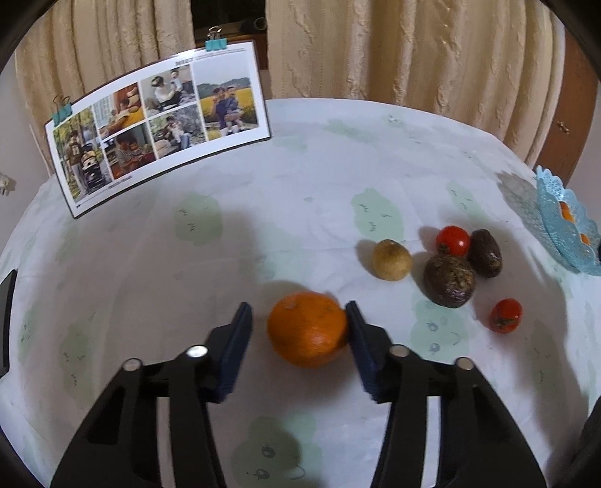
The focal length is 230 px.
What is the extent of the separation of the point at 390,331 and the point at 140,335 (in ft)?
0.53

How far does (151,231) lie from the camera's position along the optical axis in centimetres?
17.9

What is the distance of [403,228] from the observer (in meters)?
0.18

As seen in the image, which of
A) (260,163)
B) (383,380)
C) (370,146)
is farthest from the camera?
(370,146)

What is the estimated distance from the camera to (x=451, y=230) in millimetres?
149

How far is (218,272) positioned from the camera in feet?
0.50

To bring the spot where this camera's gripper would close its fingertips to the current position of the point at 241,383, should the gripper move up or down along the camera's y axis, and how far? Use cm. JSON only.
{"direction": "down", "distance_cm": 3.9}

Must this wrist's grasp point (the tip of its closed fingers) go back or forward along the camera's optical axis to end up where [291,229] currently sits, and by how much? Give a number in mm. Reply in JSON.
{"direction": "forward", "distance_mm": 48}

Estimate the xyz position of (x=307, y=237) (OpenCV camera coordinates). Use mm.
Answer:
(7, -8, 173)

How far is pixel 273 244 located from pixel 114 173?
22.9 centimetres

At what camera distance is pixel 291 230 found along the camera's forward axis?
178 mm

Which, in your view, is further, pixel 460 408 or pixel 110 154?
pixel 110 154

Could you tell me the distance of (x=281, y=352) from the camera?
0.327 feet

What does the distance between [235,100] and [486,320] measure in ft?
1.12

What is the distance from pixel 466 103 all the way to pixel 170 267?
0.96m

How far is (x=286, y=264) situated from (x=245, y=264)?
0.03 m

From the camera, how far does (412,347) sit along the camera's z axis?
0.387 ft

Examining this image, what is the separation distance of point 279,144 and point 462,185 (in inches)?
9.37

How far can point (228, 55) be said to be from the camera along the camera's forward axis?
0.20 metres

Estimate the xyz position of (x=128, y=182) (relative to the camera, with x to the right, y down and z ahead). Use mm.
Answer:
(-210, -81, 221)

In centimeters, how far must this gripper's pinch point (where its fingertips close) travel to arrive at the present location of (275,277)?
2.9

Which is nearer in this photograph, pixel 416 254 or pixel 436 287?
pixel 436 287

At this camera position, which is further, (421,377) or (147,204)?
(147,204)

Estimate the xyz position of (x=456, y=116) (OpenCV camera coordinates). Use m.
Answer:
(0.582, -0.486, 0.598)

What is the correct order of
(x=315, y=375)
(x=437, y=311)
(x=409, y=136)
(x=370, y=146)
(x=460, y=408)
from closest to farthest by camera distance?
(x=460, y=408), (x=315, y=375), (x=437, y=311), (x=370, y=146), (x=409, y=136)

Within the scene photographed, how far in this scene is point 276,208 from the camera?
193mm

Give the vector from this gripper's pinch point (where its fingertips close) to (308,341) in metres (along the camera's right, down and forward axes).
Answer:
(0.005, 0.005, -0.037)
